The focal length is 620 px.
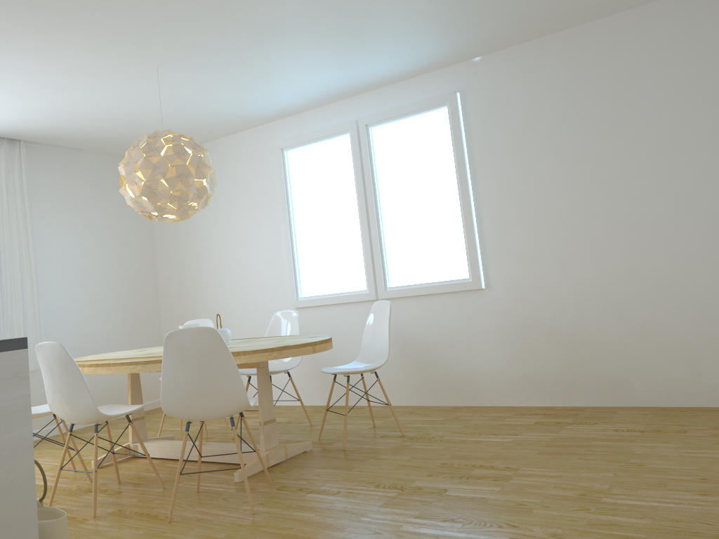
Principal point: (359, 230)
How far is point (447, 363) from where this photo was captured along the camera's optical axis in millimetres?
4971

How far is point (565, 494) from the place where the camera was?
272cm

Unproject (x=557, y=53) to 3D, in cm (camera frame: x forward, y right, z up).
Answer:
(456, 145, 130)

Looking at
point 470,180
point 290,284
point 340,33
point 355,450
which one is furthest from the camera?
point 290,284

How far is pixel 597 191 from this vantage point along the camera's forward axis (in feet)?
14.4

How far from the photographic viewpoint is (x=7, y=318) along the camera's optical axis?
17.6ft

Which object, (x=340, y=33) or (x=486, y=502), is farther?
(x=340, y=33)

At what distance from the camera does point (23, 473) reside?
2.08 m

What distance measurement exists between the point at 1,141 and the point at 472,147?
13.7 ft

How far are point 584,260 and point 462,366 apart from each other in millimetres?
1267

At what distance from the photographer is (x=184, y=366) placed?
296 cm

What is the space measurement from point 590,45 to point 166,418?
486 centimetres

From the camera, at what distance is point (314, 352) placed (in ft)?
11.6

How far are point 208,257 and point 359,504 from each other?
402cm

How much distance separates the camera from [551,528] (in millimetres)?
2374

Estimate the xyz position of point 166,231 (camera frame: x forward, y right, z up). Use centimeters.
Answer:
(681, -212, -2)

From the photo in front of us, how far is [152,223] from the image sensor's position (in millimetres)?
6913

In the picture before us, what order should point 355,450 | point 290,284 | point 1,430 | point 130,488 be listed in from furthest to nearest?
1. point 290,284
2. point 355,450
3. point 130,488
4. point 1,430

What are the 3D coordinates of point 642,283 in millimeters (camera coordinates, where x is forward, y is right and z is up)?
(4216, 1917, -359)

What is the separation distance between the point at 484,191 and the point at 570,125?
2.61 feet

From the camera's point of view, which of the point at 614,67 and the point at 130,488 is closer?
the point at 130,488

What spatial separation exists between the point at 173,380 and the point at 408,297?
2.55 metres

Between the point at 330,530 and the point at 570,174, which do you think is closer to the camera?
the point at 330,530
